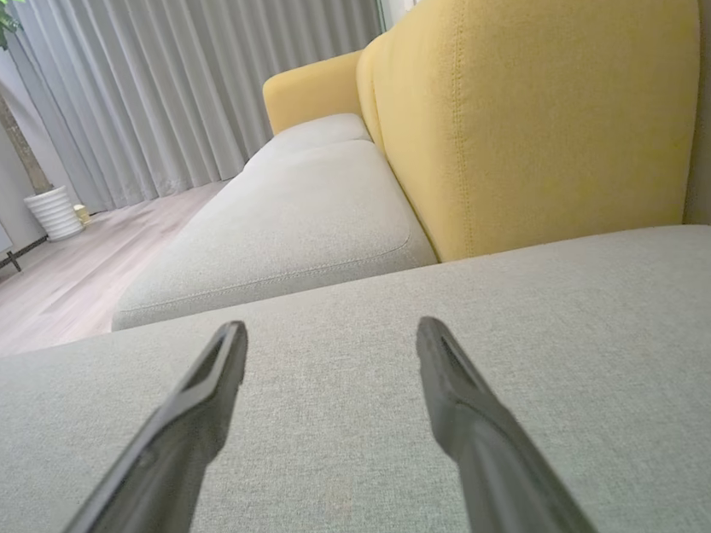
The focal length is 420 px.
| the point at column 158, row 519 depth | 2 in |
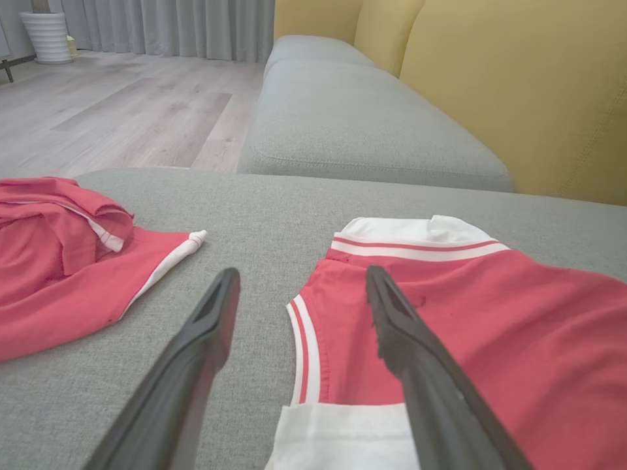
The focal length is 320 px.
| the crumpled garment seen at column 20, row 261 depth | 8 in |
